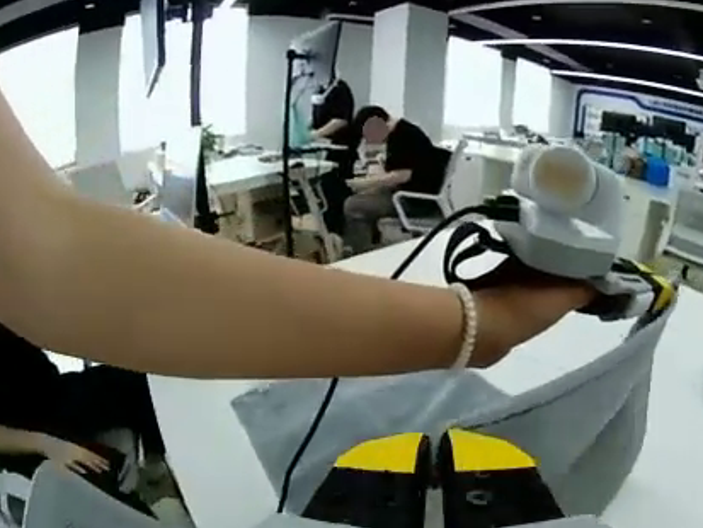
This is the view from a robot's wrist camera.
Input: What's the z-distance of the spot at [533, 60] from the camera? (Unit: m)
Output: 5.48 metres
Input: What distance is there between the spot at [511, 53] and the spot at [414, 493]? (Unit: m)
Output: 7.24 metres
Input: Is the camera closer to the spot at [511, 53] than to the spot at [513, 200]? Reply YES or NO.
Output: NO
Input: From the camera, how far is the spot at [404, 103]? (Unit: m)
Output: 4.46 metres
Input: Please tell me the depth of the spot at [237, 201] as seen from the camera. (Unit: m)
Output: 3.07 metres
Input: Checking: how far is the spot at [414, 493] from my camera right now? (Unit: m)
Output: 0.07 metres
